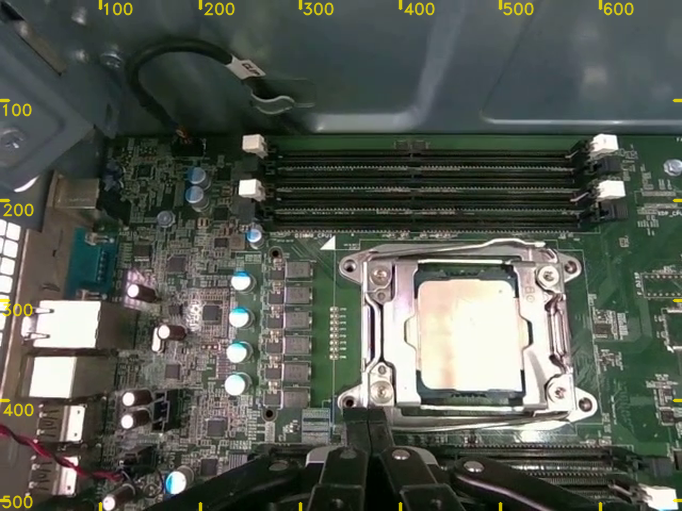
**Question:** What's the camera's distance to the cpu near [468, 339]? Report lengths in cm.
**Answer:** 16.6

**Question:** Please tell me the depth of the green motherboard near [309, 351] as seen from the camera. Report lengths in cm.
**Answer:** 17.0

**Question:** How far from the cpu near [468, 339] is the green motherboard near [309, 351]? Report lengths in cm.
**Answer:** 6.3

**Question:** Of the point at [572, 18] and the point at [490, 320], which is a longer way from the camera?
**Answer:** point at [490, 320]

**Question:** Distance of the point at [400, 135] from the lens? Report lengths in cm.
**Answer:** 19.4

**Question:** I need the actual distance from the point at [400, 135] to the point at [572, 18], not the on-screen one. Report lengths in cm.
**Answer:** 8.0

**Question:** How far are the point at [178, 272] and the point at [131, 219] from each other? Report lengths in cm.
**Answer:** 3.4

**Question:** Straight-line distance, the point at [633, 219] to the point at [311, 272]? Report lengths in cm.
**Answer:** 14.3

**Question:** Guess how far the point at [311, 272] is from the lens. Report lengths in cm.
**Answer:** 17.9

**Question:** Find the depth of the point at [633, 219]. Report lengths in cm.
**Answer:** 18.4

